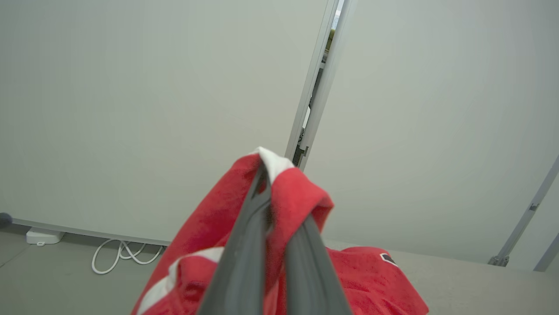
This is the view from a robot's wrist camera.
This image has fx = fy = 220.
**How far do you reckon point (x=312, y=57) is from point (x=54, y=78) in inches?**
I get 27.0 inches.

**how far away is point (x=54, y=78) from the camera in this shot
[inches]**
I'd say 20.7 inches.

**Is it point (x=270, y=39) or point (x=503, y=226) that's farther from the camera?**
Point (x=503, y=226) is further.

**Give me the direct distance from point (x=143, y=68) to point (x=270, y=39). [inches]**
Close to 13.4 inches.

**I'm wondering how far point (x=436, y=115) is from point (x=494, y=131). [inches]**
They're about 10.4 inches apart.

